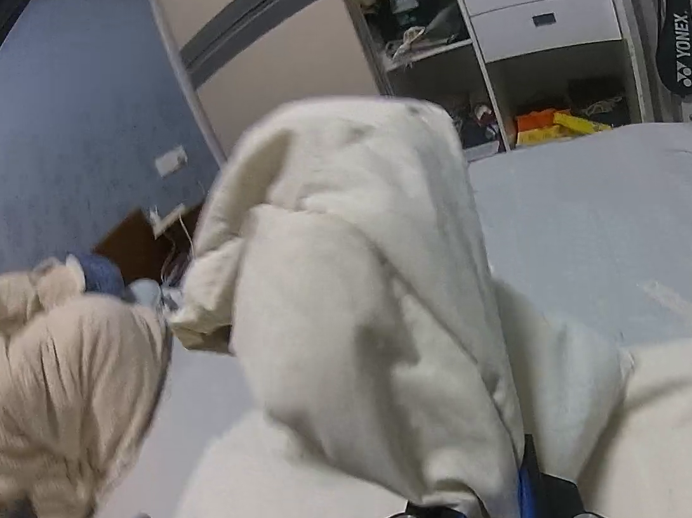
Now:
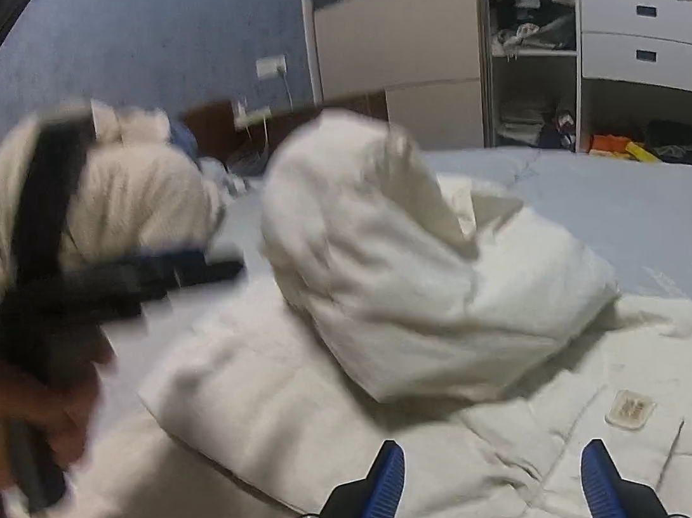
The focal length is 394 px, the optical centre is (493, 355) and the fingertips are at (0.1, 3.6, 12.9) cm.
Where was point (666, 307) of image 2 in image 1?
[691, 358]
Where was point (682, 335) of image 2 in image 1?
out of view
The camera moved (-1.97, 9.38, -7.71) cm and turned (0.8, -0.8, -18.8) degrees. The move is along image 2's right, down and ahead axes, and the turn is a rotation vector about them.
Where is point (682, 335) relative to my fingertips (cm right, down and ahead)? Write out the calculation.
Match in image 1: out of view, so can't triangulate
Estimated depth ≈ 29.2 cm
Right of the camera ≈ 15.2 cm
Down from the camera ≈ -1.6 cm
From the fingertips = (right, down, depth) - fingertips = (15.2, -1.6, 29.2) - (0.1, 3.6, 12.9) = (15.1, -5.2, 16.3) cm
Between the fingers? no
